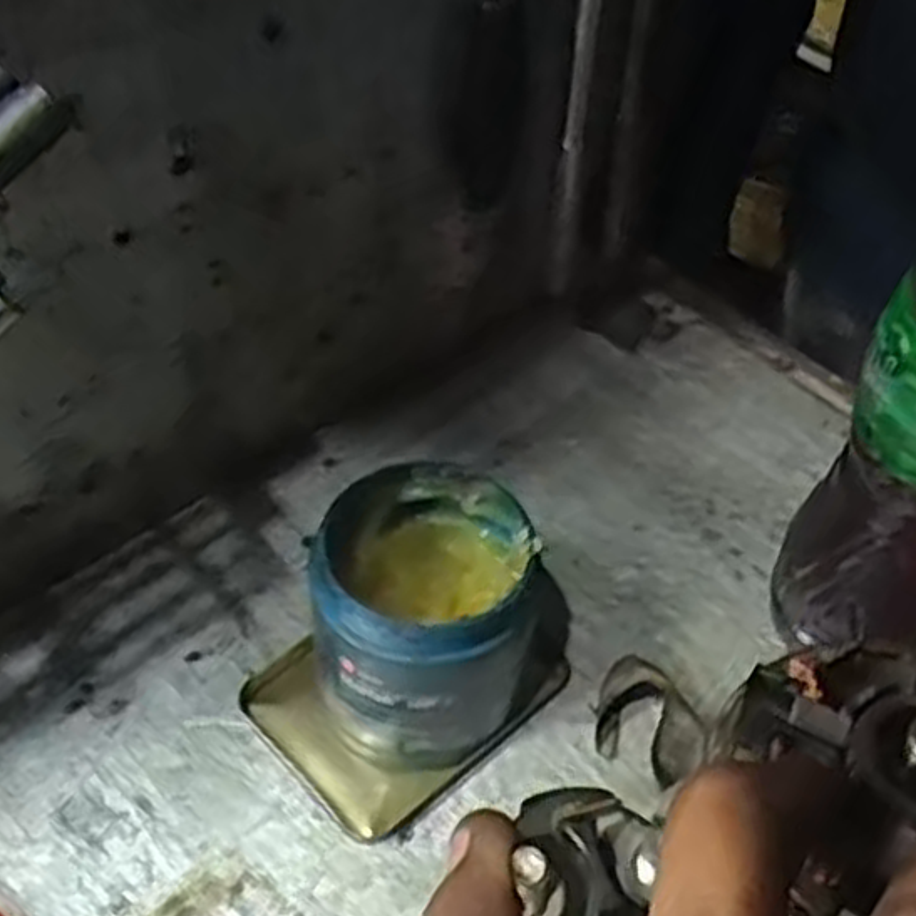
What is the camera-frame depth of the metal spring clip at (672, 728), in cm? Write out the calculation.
Opposite edges: (599, 693), (707, 754)
Physical size across the view ≈ 5.5 cm
Size in pixels = √((707 - 599)² + (754 - 693)²) = 124 px
Focal length ≈ 1140 px
Depth = focal length × physical size / size in pixels = 1140 × 5.5 / 124 = 50.6 cm
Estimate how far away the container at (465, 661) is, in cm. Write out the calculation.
Opposite edges: (432, 461), (432, 768)
Physical size across the view ≈ 13.0 cm
Size in pixels = 768 - 461 = 307 px
Depth = focal length × physical size / size in pixels = 1140 × 13.0 / 307 = 48.3 cm
